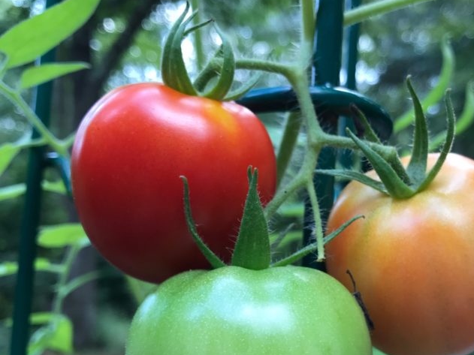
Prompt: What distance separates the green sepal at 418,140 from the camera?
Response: 283 millimetres

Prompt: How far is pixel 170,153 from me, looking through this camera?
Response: 258 millimetres

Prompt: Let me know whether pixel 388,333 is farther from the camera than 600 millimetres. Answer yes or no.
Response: no

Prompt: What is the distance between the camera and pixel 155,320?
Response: 243 millimetres

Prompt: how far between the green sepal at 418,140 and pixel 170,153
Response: 80 millimetres

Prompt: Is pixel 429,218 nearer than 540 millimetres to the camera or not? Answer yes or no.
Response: yes

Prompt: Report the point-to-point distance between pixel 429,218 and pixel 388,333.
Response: 38 millimetres

